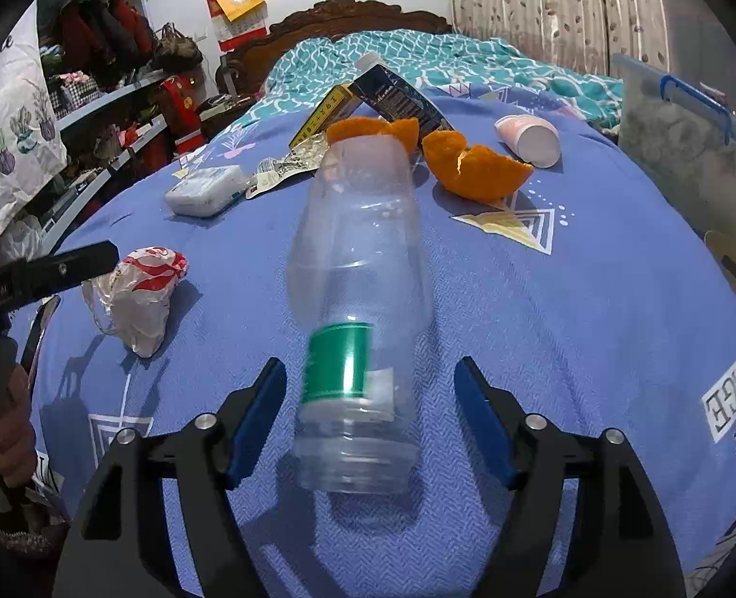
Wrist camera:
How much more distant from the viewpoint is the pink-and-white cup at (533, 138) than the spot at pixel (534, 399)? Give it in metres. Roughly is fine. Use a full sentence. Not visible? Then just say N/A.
The additional distance from the camera to the pink-and-white cup at (533, 138), beyond the spot at pixel (534, 399), is 0.13 m.
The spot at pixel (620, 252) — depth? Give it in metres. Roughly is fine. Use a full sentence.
From the viewpoint of this photo, the spot at pixel (620, 252) is 0.16 m away.
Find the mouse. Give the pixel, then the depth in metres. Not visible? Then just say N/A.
N/A
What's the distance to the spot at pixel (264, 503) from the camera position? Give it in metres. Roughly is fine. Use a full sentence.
The range from the camera to the spot at pixel (264, 503) is 0.10 m.
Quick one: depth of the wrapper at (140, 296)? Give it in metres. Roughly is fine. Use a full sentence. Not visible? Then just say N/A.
As far as I can tell, the wrapper at (140, 296) is 0.15 m from the camera.
